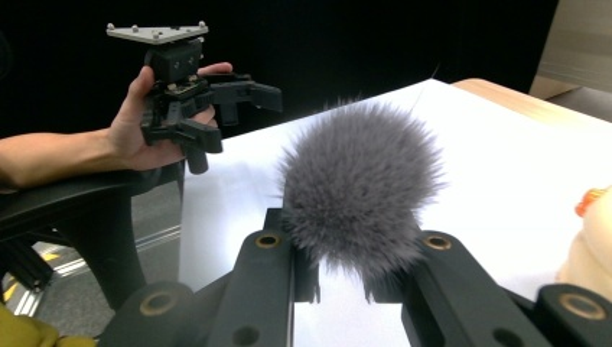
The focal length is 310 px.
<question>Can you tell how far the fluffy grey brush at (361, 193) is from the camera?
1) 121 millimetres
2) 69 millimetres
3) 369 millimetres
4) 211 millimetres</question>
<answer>2) 69 millimetres</answer>
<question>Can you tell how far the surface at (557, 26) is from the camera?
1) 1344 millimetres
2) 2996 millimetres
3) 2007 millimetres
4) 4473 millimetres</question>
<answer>1) 1344 millimetres</answer>
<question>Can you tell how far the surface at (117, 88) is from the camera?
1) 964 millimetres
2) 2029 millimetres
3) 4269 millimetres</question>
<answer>1) 964 millimetres</answer>
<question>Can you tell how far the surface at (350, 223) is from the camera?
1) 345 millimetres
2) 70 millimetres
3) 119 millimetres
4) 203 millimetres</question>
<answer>2) 70 millimetres</answer>
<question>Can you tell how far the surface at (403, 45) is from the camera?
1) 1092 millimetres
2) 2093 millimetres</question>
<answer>1) 1092 millimetres</answer>
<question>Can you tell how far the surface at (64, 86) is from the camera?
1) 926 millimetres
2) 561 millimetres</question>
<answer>1) 926 millimetres</answer>
